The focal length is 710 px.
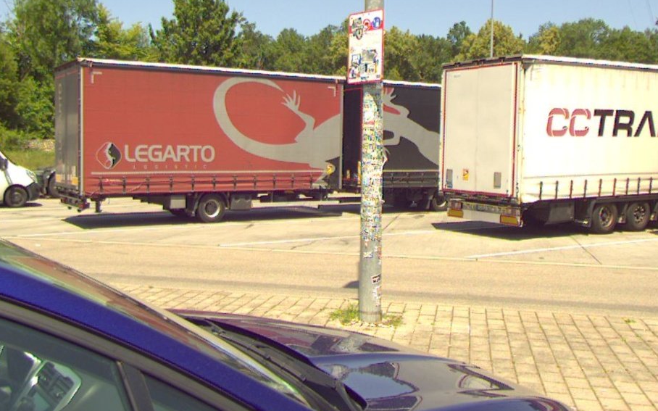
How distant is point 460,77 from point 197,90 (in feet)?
22.0

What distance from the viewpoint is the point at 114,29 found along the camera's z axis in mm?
41266

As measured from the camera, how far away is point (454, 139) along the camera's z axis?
1760 cm

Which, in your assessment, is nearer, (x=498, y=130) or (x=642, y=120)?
(x=498, y=130)

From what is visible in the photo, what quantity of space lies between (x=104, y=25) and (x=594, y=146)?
31.4 m

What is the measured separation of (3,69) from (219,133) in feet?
74.1

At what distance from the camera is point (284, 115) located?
2008 centimetres

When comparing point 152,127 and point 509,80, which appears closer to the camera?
point 509,80

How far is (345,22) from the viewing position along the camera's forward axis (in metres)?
6.66

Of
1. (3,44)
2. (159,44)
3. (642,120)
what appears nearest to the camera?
(642,120)

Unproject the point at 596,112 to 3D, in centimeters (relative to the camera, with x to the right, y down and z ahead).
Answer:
(639, -215, 1763)

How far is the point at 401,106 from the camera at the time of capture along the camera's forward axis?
22423mm

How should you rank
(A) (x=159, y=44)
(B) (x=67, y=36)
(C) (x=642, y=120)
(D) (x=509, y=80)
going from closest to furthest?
(D) (x=509, y=80)
(C) (x=642, y=120)
(B) (x=67, y=36)
(A) (x=159, y=44)

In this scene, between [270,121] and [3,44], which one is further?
[3,44]

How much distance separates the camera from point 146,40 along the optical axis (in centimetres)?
4421

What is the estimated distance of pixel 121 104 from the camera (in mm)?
17368

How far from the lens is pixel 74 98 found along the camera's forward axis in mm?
16912

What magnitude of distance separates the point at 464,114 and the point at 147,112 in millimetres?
7847

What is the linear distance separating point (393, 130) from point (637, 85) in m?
6.95

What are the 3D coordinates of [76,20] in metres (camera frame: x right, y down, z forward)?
(-14.60, -10.22, 39.90)

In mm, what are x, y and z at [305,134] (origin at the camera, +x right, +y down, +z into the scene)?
(-718, -1969, 20554)

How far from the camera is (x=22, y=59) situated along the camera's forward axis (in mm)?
43937

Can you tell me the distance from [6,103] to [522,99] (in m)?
31.1
